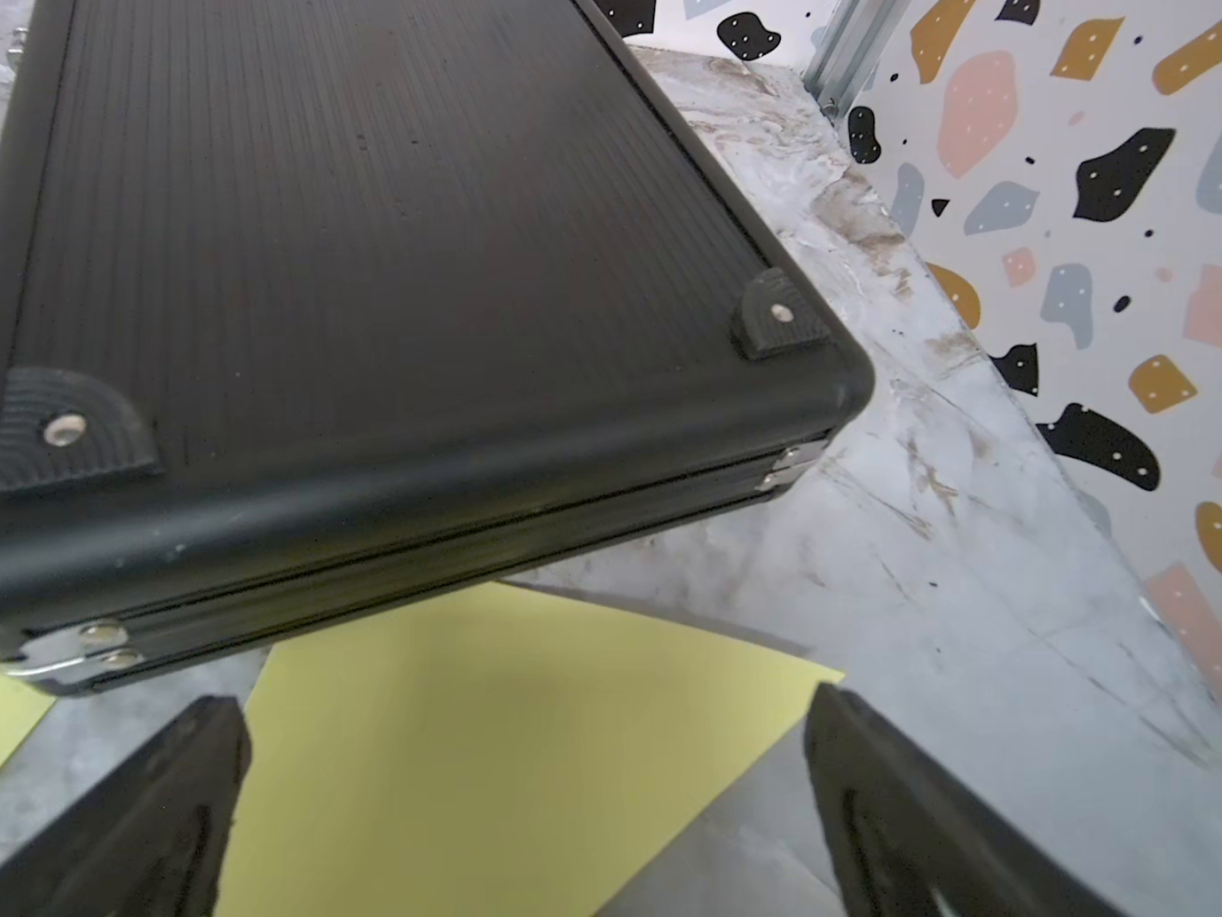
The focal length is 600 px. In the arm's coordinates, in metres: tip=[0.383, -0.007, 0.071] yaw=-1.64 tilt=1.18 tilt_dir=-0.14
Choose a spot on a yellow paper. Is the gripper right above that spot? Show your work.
Yellow paper: at (497, 739)
Where the gripper would land: (494, 784)
Error right in the image: about 0.000 m
Error up in the image: about 0.009 m
Image right, in the arm's axes = (cos(yaw), sin(yaw)) = (cos(-1.64), sin(-1.64)) = (-0.069, -0.998)
Image up, in the arm's axes = (-sin(yaw), cos(yaw)) = (0.998, -0.069)
Move = error right * image right + error up * image up = 0.000 * (-0.069, -0.998) + 0.009 * (0.998, -0.069) = (0.009, -0.001) m
Goal = tip + move = (0.383, -0.007) + (0.009, -0.001) = (0.392, -0.008) m
Distance to move = sqrt(0.009^2 + (-0.001)^2) = 0.009 m
Lined up (within 0.02 m)? 0.009 < 0.02, so yes
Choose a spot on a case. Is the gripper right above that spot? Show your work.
Case: at (390, 325)
Where the gripper would land: (494, 784)
Error right in the image: about -0.034 m
Error up in the image: about 0.071 m
Image right, in the arm's axes = (cos(yaw), sin(yaw)) = (cos(-1.64), sin(-1.64)) = (-0.069, -0.998)
Image up, in the arm's axes = (-sin(yaw), cos(yaw)) = (0.998, -0.069)
Move = error right * image right + error up * image up = -0.034 * (-0.069, -0.998) + 0.071 * (0.998, -0.069) = (0.073, 0.029) m
Goal = tip + move = (0.383, -0.007) + (0.073, 0.029) = (0.456, 0.022) m
Distance to move = sqrt(0.073^2 + 0.029^2) = 0.079 m
Lined up (within 0.02 m)? 0.079 >= 0.02, so no
